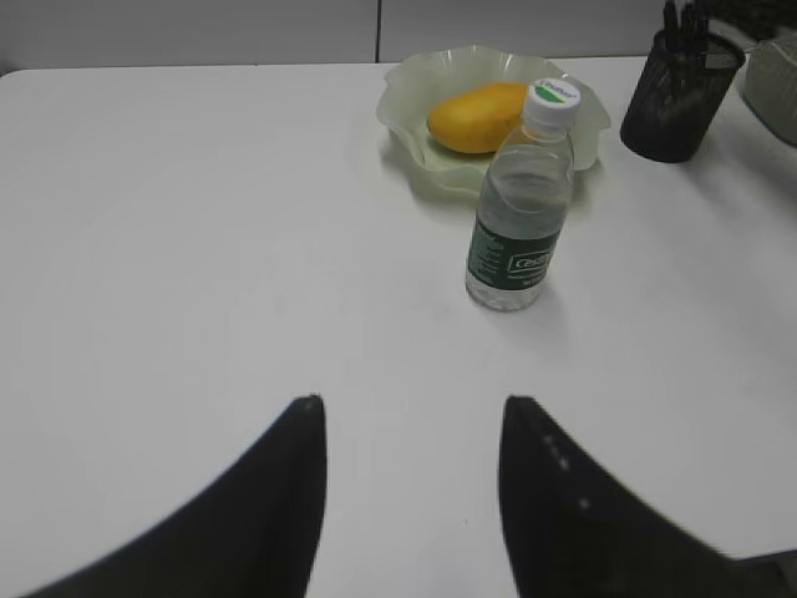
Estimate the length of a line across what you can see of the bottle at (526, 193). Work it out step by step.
Real size ≈ 5.4 cm
Edges: (483, 181), (567, 206)
Apparent size = √((567 - 483)² + (206 - 181)²) = 88 px
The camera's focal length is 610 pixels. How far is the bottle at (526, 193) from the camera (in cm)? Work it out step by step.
Depth = focal length · real size / apparent size = 610 · 5.4 / 88 = 37.4 cm
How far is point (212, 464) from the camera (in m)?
0.36
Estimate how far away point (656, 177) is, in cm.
57.6
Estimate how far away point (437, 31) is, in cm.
68.5
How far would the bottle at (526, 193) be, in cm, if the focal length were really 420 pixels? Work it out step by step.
Depth = focal length · real size / apparent size = 420 · 5.4 / 88 = 25.8 cm
